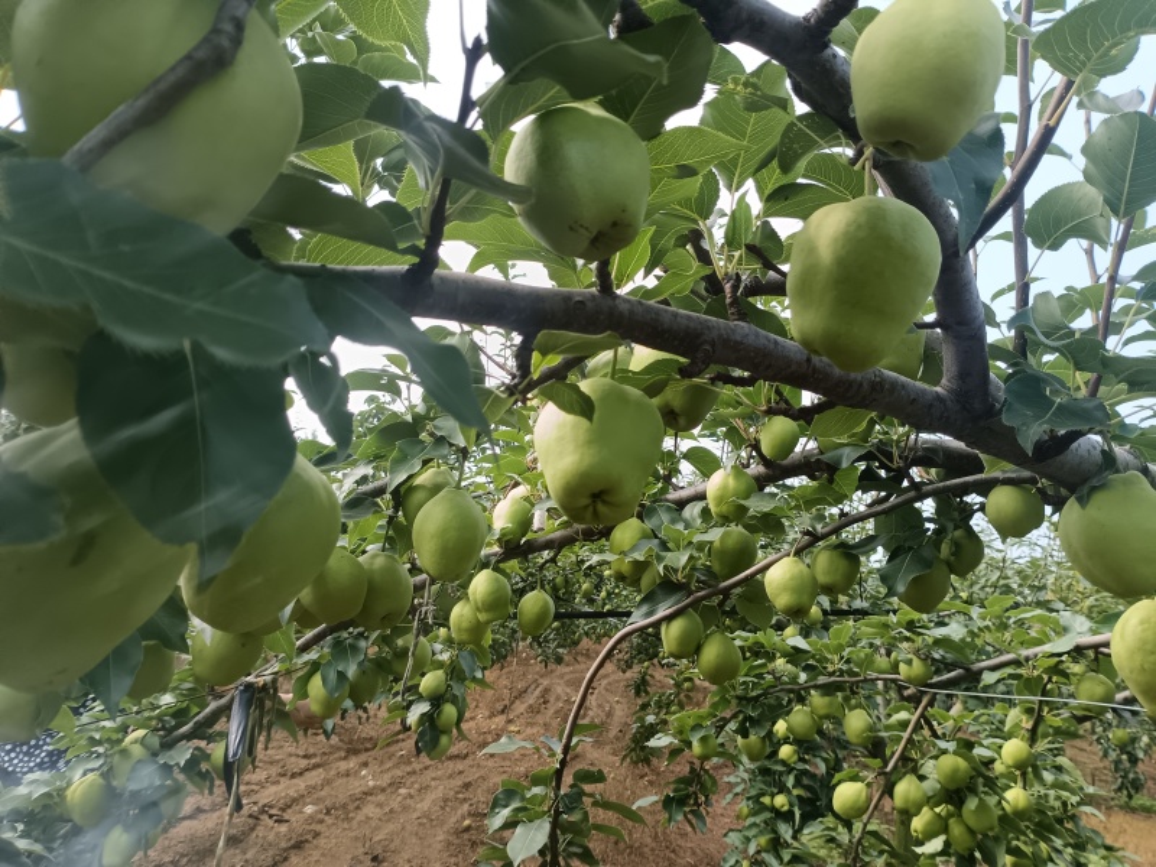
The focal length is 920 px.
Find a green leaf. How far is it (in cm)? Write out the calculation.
Location: (184, 441)
Opposite edges: (85, 348), (262, 510)
Size in pixels = √((262 - 85)² + (510 - 348)²) = 240 px
Physical size ≈ 7.3 cm
Depth = focal length × physical size / size in pixels = 920 × 7.3 / 240 = 28.0 cm
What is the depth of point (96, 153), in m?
0.260
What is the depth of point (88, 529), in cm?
32.0
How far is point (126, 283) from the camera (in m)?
0.247
